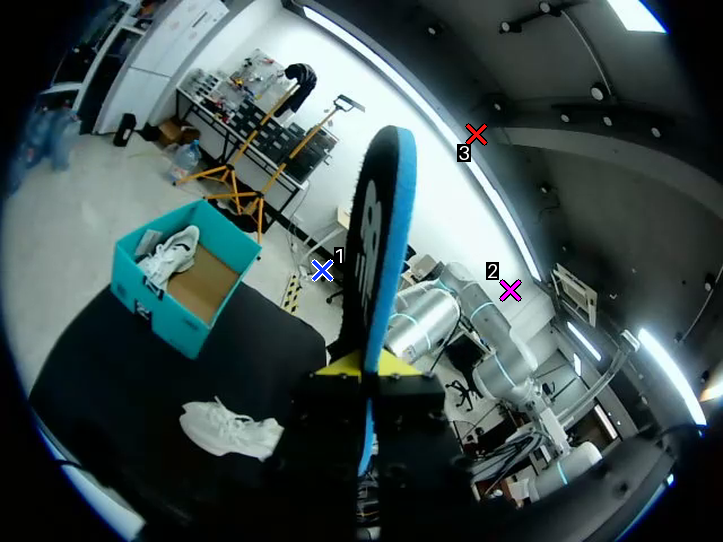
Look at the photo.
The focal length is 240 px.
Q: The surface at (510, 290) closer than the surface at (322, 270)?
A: no
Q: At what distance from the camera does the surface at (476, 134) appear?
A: The surface at (476, 134) sits about 2.78 m away.
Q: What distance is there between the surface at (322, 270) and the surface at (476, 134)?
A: It comes to 2.98 m.
